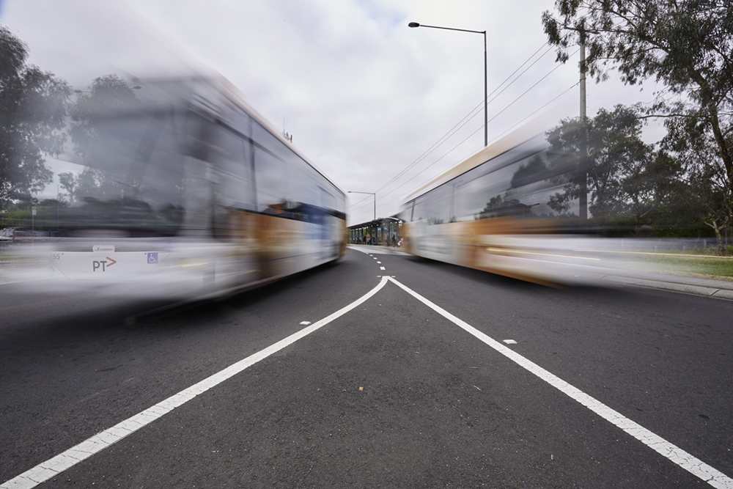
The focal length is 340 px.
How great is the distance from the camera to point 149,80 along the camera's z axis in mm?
4375

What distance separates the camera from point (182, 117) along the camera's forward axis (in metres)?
4.47

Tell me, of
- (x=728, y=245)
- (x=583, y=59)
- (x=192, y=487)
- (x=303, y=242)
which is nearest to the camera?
(x=192, y=487)

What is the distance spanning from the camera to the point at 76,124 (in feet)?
15.0

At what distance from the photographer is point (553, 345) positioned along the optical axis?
12.2 ft

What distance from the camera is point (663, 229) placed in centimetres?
2853

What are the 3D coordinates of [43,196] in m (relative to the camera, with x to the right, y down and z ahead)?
(-4.42, -0.66, 4.71)

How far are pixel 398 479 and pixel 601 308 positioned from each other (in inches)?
214

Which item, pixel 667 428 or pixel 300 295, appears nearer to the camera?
pixel 667 428

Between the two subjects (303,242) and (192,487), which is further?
(303,242)

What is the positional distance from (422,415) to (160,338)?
321cm

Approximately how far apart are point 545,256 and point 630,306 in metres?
1.63

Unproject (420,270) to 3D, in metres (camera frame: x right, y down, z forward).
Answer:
(1.93, 0.92, 12.29)

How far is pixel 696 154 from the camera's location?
508 inches

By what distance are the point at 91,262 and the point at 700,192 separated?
25.8 m

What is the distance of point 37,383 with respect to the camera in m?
2.71

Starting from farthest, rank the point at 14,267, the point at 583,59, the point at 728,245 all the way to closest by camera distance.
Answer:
the point at 728,245 > the point at 583,59 > the point at 14,267

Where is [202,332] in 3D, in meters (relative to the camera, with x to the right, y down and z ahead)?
(-2.00, 1.08, 4.20)

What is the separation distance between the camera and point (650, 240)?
46.8 ft

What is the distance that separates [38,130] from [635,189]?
72.2 feet

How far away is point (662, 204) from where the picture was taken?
24.0 meters

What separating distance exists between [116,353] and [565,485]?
3.85 m

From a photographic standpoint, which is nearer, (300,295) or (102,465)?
(102,465)
